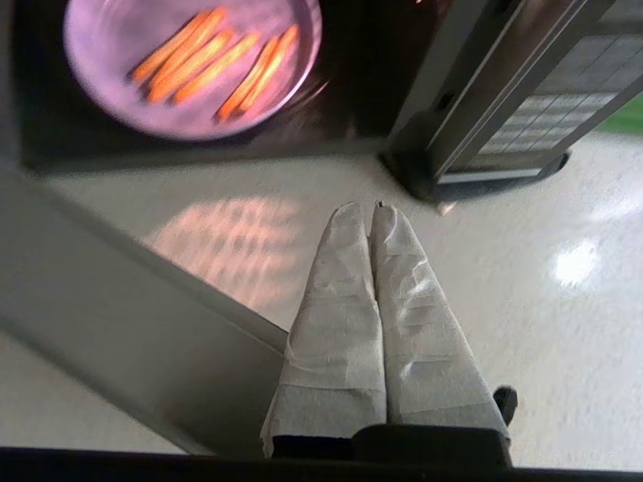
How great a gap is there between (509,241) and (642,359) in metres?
0.163

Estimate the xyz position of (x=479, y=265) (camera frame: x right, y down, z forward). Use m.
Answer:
(0.150, 0.023, 0.407)

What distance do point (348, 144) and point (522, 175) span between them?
169 mm

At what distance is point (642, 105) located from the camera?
0.451 metres

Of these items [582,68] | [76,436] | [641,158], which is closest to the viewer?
[582,68]

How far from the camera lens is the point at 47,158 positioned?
0.355 meters

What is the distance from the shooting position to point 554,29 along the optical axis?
0.223 m

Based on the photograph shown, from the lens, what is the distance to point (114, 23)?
365 millimetres

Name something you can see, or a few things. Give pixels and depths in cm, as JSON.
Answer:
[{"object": "orange sticks", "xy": [206, 56], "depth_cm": 36.8}, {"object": "button panel", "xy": [563, 100], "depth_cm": 28.5}]

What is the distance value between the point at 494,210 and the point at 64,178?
40.8 centimetres

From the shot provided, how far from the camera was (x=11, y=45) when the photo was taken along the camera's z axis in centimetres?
34.8

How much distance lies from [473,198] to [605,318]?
0.551 feet

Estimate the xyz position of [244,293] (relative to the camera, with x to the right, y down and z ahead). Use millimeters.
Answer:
(-69, 46, 383)

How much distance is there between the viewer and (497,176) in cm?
39.6

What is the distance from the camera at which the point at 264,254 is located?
1.294 feet

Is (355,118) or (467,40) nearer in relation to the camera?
(467,40)

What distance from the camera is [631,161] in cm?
45.2

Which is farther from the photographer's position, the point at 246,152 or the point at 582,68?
the point at 246,152
